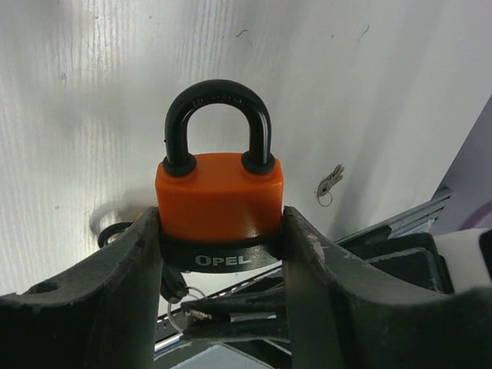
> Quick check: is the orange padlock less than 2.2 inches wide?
Yes.
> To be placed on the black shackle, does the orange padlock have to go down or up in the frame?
Up.
